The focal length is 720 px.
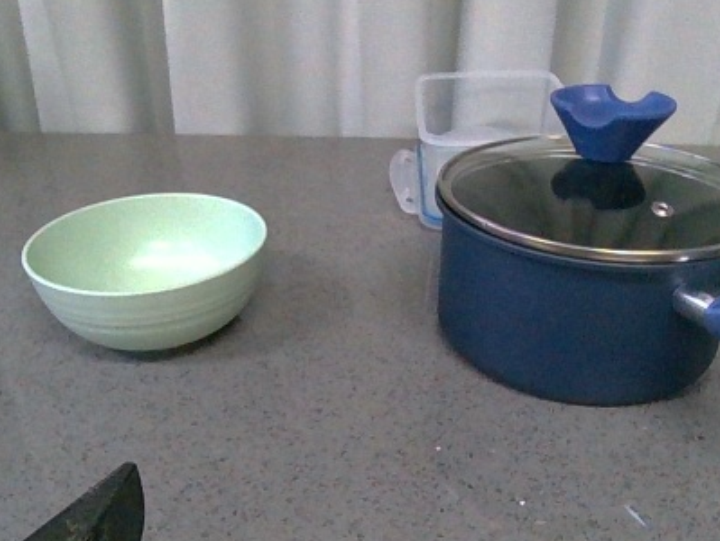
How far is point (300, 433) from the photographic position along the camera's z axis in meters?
0.343

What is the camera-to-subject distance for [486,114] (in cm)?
74.5

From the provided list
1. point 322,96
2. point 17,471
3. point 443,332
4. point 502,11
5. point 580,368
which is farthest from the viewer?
point 322,96

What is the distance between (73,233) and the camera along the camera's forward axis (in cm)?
43.7

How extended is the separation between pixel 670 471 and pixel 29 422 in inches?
12.07

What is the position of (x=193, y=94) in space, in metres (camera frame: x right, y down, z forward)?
(-0.175, -0.185, 0.774)

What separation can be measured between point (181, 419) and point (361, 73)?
48.8 cm

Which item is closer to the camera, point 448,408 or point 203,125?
point 448,408

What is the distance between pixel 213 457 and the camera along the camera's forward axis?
32.8 centimetres

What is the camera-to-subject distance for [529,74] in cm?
72.1

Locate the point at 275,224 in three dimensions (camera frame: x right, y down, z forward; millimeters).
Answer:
(-67, -36, 575)

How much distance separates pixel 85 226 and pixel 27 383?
109 millimetres

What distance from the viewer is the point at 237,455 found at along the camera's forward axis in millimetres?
329

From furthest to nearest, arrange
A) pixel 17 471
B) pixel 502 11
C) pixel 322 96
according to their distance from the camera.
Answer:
1. pixel 322 96
2. pixel 502 11
3. pixel 17 471

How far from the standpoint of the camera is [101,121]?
31.28 inches

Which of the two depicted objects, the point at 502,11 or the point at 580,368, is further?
the point at 502,11

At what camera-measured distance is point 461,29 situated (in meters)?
0.736

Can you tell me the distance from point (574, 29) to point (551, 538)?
0.588 metres

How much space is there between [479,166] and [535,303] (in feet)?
0.330

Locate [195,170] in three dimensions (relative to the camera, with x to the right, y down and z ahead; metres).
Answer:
(-0.156, -0.095, 0.694)

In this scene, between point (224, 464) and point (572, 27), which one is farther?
point (572, 27)

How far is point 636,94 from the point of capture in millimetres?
747

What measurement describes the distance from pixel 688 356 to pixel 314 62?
53.2 cm
